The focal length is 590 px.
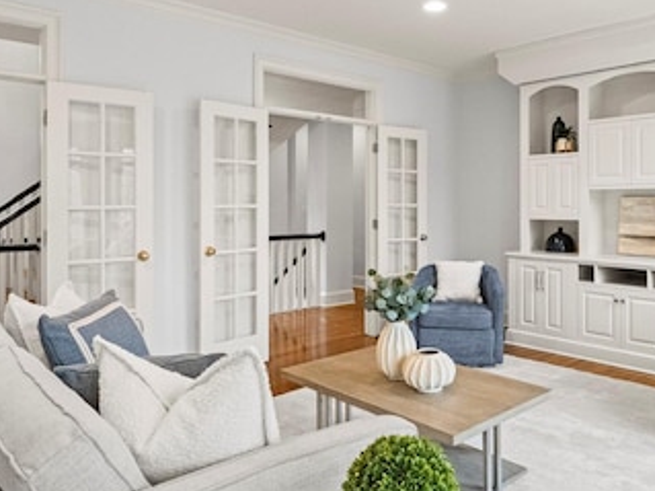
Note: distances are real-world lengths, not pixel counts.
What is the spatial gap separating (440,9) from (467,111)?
2.24m

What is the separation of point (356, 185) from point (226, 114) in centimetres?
454

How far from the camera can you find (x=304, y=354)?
206 inches

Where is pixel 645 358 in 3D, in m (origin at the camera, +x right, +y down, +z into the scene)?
(2.47, 0.87, 4.35)

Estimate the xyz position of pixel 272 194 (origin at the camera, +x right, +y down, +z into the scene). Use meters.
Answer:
(-0.71, -0.73, 8.33)

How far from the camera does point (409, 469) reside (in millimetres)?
1035

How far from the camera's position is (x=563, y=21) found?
4299 mm

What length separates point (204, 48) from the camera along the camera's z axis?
4.59 metres

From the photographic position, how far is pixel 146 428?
1481 millimetres

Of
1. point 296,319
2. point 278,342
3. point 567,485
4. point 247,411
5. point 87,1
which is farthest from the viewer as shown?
point 296,319

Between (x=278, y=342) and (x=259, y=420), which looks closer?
(x=259, y=420)

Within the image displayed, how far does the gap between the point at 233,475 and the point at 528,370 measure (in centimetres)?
366

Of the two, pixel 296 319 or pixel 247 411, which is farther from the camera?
pixel 296 319

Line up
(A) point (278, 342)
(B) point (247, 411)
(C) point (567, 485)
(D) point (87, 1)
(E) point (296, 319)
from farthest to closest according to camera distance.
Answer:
(E) point (296, 319), (A) point (278, 342), (D) point (87, 1), (C) point (567, 485), (B) point (247, 411)

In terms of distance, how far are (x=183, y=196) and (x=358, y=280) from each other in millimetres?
4601

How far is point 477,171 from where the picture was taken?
623cm

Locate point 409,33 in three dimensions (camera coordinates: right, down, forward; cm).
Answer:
(70, -177, 482)

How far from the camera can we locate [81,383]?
1.82 metres

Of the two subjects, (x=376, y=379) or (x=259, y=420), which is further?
(x=376, y=379)

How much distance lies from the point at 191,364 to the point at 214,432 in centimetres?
106

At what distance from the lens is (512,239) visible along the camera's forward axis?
5974 millimetres

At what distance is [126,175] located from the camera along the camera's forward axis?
14.1 ft

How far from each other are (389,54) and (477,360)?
294 cm
